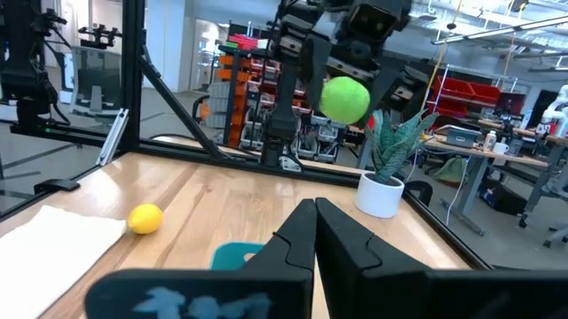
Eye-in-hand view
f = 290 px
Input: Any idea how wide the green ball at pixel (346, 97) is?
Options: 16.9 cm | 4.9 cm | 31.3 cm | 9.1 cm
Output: 4.9 cm
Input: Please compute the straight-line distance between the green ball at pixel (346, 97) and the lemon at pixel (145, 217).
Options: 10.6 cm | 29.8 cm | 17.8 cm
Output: 29.8 cm
